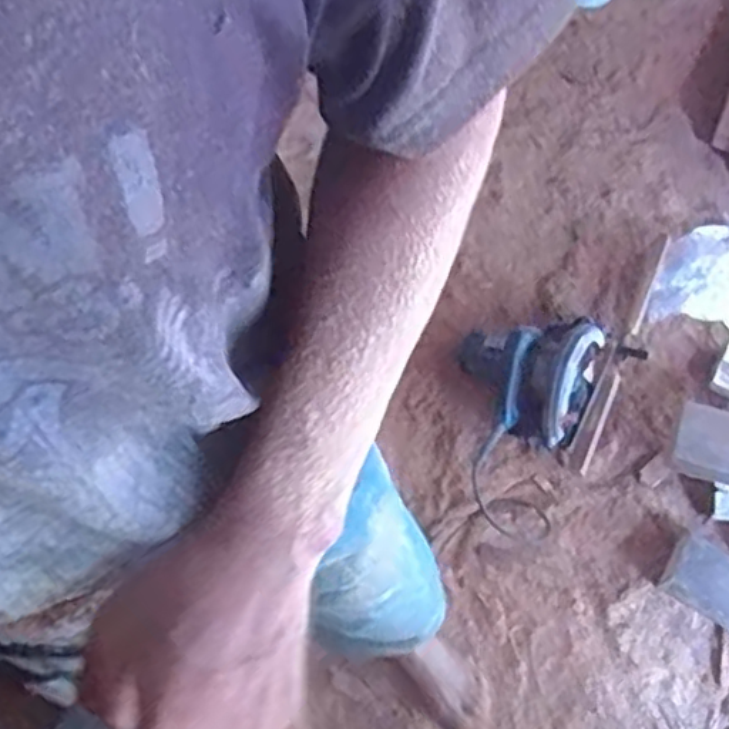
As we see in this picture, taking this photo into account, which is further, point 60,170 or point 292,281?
point 292,281

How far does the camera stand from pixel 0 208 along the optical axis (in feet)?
0.69

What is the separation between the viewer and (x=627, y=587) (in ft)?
3.97

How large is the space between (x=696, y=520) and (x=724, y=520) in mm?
44

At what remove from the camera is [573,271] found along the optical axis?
1436 mm

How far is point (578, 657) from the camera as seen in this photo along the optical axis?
117.6 centimetres

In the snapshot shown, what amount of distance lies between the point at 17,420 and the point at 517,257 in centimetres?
125.0

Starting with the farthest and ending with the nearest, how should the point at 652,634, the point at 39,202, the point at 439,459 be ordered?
the point at 439,459, the point at 652,634, the point at 39,202

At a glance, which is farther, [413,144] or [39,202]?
[413,144]

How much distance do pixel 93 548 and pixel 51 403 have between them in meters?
0.10

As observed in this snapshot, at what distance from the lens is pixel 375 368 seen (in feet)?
1.24

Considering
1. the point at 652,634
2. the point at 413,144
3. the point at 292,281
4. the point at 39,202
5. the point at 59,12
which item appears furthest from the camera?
the point at 652,634

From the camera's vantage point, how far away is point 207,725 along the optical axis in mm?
331

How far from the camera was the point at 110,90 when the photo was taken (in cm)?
20.9

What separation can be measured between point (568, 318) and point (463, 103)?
1.06 meters

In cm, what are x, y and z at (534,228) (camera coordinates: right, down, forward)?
(30.7, -23.6, 146.5)

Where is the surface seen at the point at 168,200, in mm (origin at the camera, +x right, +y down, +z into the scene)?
(-51, -43, 238)

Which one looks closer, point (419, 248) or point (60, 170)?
point (60, 170)

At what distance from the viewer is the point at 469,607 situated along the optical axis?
123.3 centimetres

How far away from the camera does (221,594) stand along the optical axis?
13.87 inches

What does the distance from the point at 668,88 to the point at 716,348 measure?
550 mm

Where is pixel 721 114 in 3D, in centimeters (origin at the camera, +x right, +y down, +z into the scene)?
(67.6, -46.7, 153.1)

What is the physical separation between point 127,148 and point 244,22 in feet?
0.15
